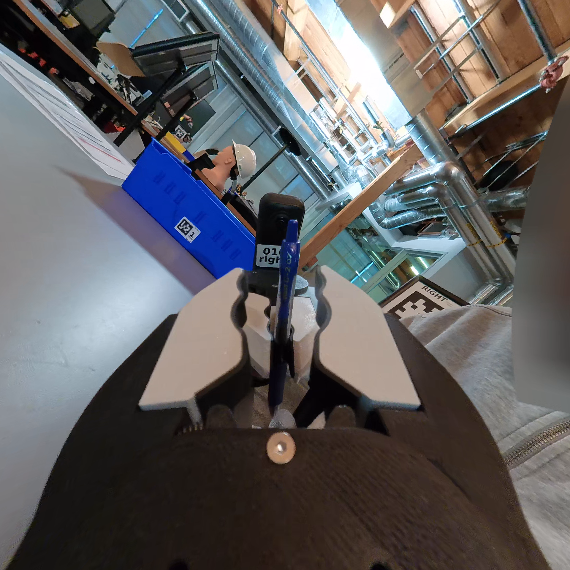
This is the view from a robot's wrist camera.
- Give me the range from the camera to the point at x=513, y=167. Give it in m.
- That's 2.605m.
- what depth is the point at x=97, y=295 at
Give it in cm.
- Estimated at 19.4cm.
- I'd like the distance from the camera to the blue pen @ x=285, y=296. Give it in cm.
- Estimated at 13.3cm.
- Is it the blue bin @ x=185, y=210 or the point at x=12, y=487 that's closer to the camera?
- The point at x=12, y=487 sits closer.
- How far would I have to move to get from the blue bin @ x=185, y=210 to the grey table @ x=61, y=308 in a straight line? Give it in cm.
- Somewhere around 31.8cm.
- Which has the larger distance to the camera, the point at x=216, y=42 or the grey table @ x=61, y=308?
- The point at x=216, y=42, I'd say.
